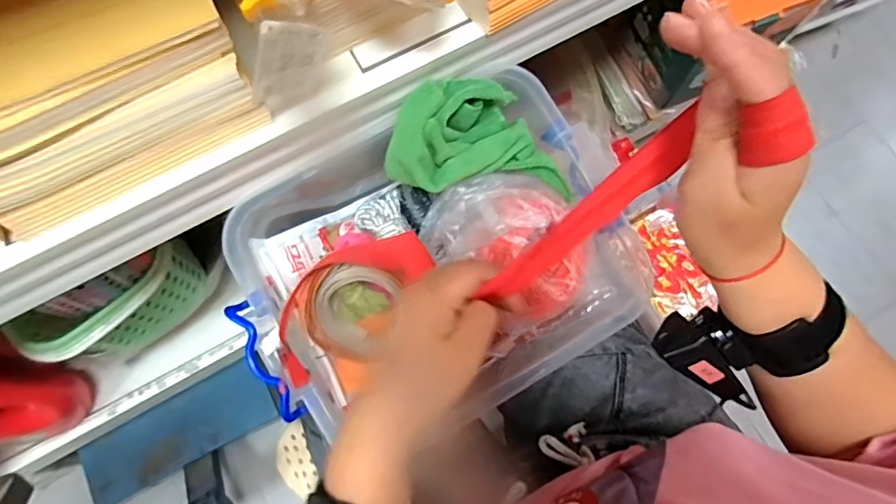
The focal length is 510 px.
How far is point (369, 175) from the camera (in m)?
0.381
